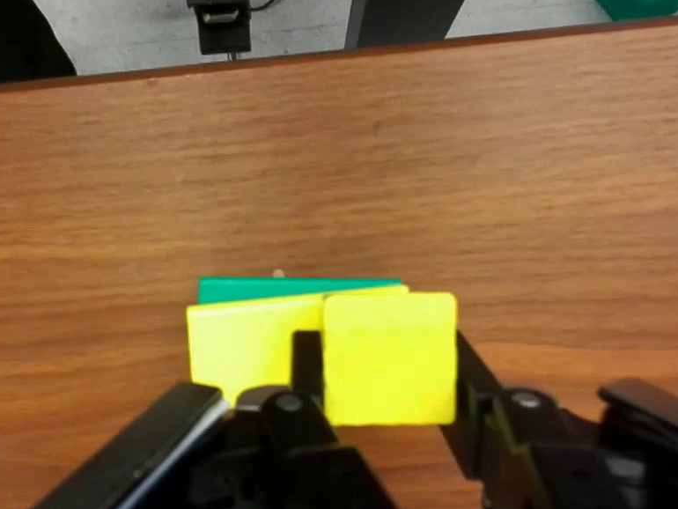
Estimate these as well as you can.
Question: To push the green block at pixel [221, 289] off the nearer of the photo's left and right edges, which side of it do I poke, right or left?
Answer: right

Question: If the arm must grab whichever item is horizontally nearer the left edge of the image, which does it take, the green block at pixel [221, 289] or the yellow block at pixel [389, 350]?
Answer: the green block

